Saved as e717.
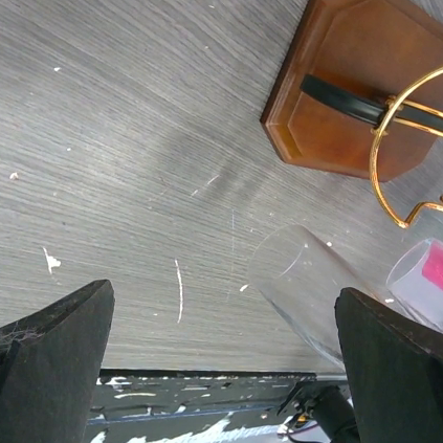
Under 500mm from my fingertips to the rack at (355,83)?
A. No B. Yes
B. Yes
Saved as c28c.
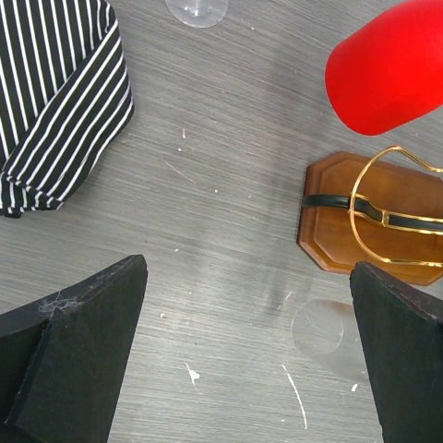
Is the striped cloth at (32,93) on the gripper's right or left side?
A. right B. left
B. left
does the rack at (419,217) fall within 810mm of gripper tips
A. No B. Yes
B. Yes
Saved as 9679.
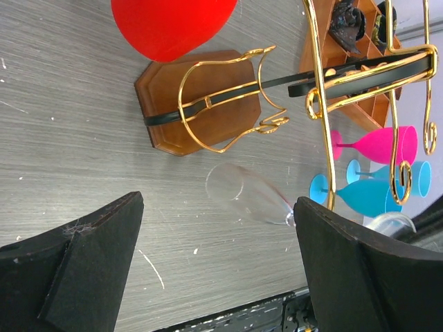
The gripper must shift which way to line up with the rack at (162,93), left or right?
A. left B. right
A. left
